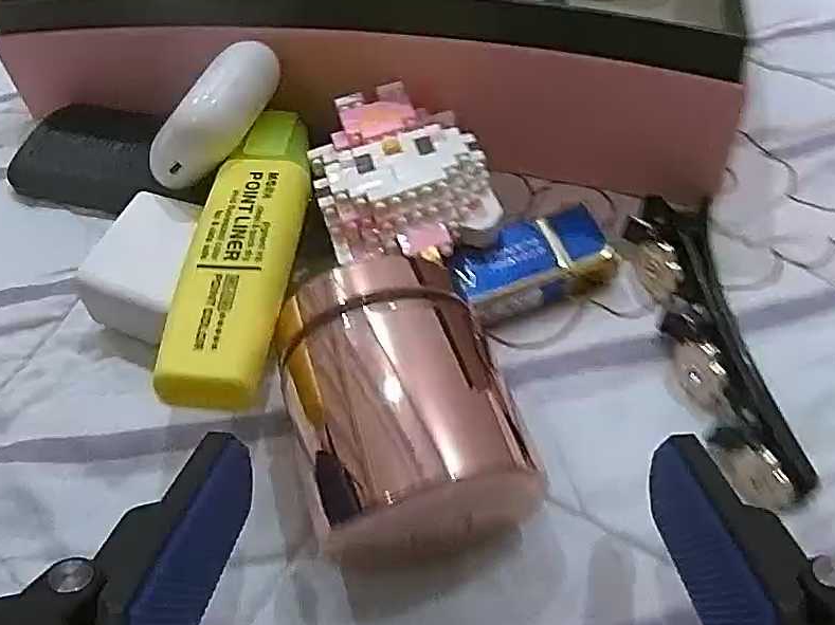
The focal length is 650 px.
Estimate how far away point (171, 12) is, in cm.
18.5
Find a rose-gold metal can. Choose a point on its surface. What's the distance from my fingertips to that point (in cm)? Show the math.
Where the fingertips would meet: at (452, 457), depth ~ 12.9 cm
Rose-gold metal can: at (420, 460), depth ~ 11.0 cm
Ahead = object depth - fingertip depth = 11.0 - 12.9 = -1.9 cm
Right of the fingertips ~ -0.6 cm
Down from the fingertips ~ -0.5 cm
Total distance = sqrt(ahead**2 + right**2 + down**2) = sqrt((-1.9)**2 + (-0.6)**2 + (-0.5)**2) = 2.1 cm
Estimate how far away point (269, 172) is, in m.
0.164
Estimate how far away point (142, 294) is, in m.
0.157
